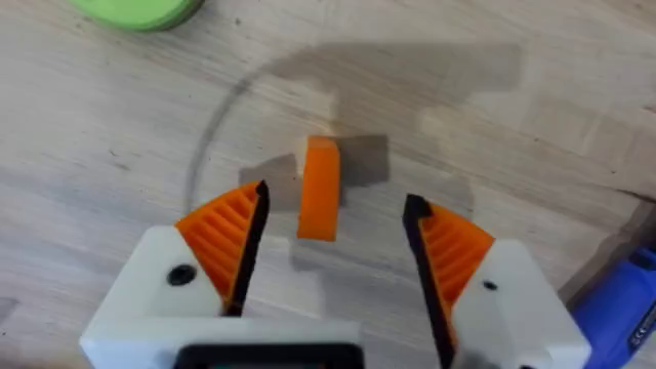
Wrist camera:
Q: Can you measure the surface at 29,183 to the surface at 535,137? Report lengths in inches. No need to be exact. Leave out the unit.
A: 14
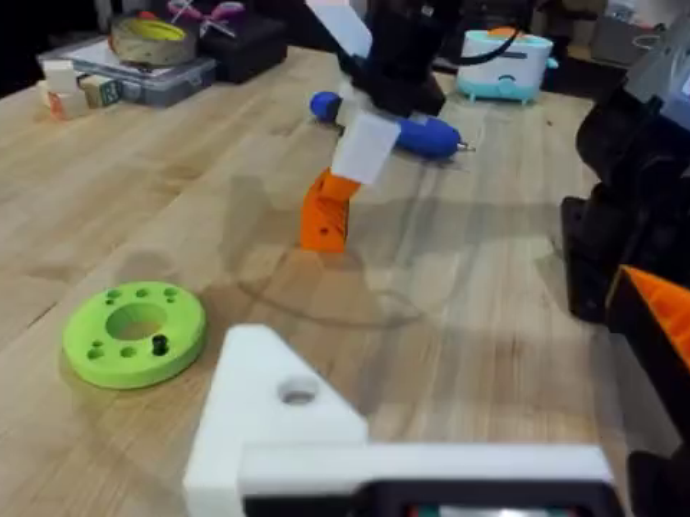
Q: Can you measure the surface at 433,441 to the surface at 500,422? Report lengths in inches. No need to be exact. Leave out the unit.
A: 2
